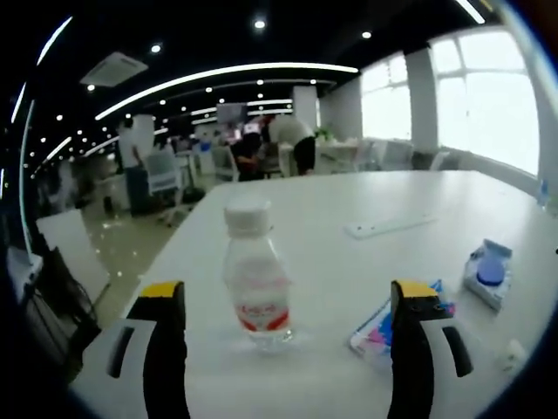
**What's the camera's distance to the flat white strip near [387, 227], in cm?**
40.9 cm

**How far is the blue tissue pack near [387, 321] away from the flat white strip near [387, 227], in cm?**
28.0 cm

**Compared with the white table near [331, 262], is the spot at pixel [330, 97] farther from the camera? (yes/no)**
Yes

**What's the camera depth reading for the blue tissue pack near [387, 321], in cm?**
17.4 cm

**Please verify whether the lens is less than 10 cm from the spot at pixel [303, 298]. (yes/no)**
No

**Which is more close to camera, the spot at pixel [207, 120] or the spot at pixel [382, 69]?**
The spot at pixel [382, 69]

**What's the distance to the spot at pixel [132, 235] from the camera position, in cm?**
218.1 cm

